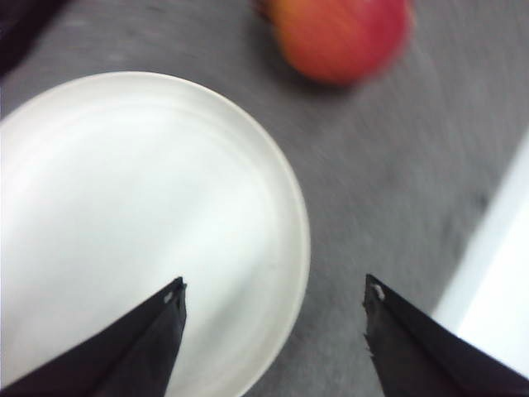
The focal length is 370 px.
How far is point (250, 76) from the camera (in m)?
0.259
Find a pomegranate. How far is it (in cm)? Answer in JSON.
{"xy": [340, 37], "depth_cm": 20.2}
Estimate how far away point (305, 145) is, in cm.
24.8
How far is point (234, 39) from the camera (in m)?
0.265
